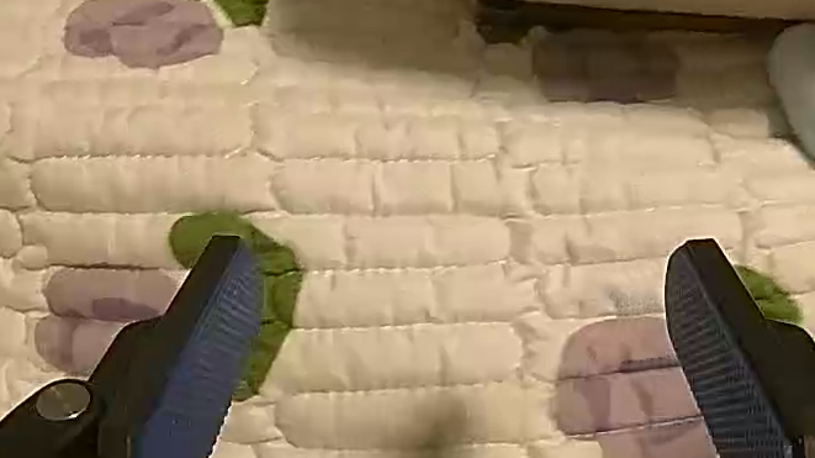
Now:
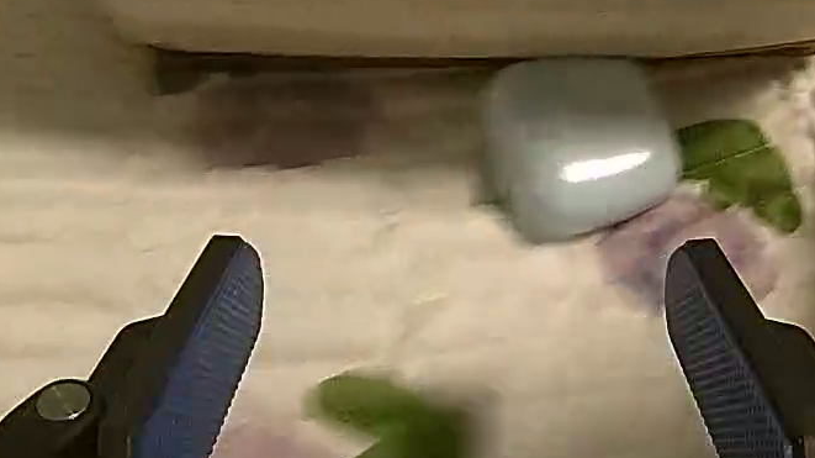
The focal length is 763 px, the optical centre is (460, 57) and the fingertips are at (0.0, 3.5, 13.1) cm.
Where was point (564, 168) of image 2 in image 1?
out of view
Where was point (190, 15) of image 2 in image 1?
out of view
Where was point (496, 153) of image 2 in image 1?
[789, 95]
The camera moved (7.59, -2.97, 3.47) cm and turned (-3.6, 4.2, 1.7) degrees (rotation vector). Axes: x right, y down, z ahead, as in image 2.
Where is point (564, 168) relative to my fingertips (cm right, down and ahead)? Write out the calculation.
In image 1: out of view, so can't triangulate
Depth by eye ≈ 18.3 cm
Right of the camera = (x - centre x) × depth / focal length = (564 - 460) × 18.3 / 763 = 2.5 cm
Down from the camera = (y - centre y) × depth / focal length = (168 - 57) × 18.3 / 763 = 2.7 cm
From the fingertips = (right, down, depth) - fingertips = (2.5, 2.7, 18.3) - (0.0, 3.5, 13.1) = (2.5, -0.8, 5.2) cm
Between the fingers? no
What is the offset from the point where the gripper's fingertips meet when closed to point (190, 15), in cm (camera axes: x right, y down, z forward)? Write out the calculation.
In image 1: out of view, so can't triangulate
Depth by eye ≈ 17.5 cm
Right of the camera ≈ -6.5 cm
Down from the camera ≈ -1.0 cm
From the fingertips = (right, down, depth) - fingertips = (-6.5, -1.0, 17.5) - (0.0, 3.5, 13.1) = (-6.5, -4.5, 4.4) cm
Between the fingers? no
